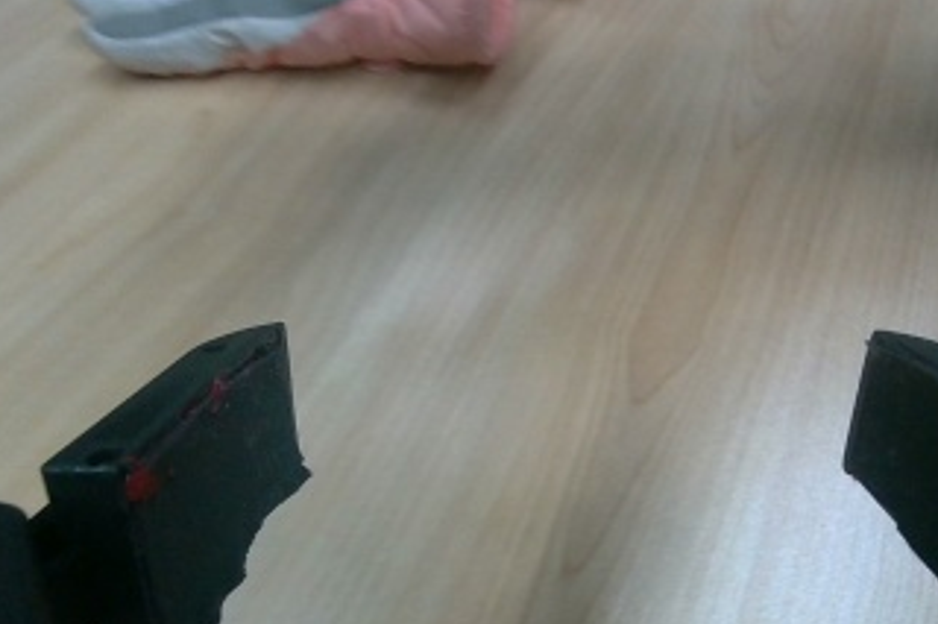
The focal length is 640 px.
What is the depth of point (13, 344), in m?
0.223
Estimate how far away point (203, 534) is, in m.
0.072
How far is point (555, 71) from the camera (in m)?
0.294
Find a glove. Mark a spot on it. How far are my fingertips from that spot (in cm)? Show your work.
Where the fingertips would meet: pixel (567, 379), depth ≈ 11.4 cm
Glove: pixel (168, 30), depth ≈ 27.8 cm
Forward = object depth − fingertip depth = 27.8 − 11.4 = 16.4 cm
Right of the fingertips ≈ -16.1 cm
Down from the fingertips ≈ -14.2 cm
Straight-line distance = √(forward² + right² + down²) = √(16.4² + (-16.1)² + (-14.2)²) = 27.0 cm
